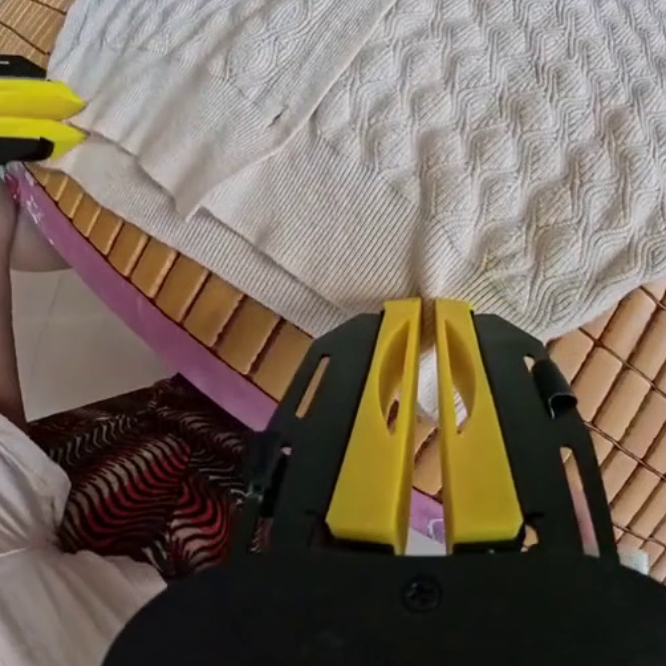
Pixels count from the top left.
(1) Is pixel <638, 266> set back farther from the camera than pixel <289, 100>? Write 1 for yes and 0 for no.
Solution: 0
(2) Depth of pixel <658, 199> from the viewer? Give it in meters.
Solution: 0.135
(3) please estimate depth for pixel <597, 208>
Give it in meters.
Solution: 0.144
